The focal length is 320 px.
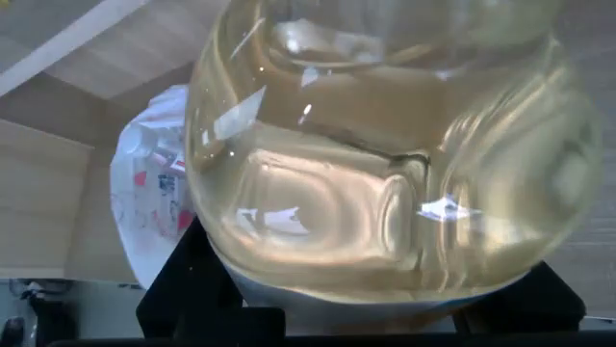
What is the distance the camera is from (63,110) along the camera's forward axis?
775 mm

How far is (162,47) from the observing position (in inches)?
24.47

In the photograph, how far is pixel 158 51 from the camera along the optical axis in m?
0.630

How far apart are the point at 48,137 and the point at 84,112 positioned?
10.3 cm

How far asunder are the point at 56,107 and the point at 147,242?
1.716 ft

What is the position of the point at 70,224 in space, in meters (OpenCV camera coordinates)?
(-0.589, 0.132, 0.777)

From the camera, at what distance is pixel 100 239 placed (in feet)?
2.279

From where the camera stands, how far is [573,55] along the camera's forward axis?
1.103ft

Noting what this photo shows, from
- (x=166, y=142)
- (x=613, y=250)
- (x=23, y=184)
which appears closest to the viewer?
(x=613, y=250)

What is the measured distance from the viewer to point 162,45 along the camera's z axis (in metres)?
0.616

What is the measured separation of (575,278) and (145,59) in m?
0.768

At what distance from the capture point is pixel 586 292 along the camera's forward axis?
0.920ft

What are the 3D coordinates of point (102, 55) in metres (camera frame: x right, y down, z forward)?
(-0.428, -0.242, 0.653)

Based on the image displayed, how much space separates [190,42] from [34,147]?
0.476 m

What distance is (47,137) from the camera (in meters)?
0.755

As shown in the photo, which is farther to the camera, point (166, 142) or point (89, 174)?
point (89, 174)

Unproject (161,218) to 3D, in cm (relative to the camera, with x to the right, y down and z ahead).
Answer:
(-25.0, 8.0, 53.7)

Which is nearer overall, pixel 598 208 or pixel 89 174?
pixel 598 208

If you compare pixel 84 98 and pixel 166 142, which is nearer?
pixel 166 142

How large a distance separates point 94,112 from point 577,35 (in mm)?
994

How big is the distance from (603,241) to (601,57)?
189 mm

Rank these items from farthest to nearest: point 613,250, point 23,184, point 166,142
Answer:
point 23,184
point 166,142
point 613,250

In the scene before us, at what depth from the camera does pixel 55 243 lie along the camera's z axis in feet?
2.453
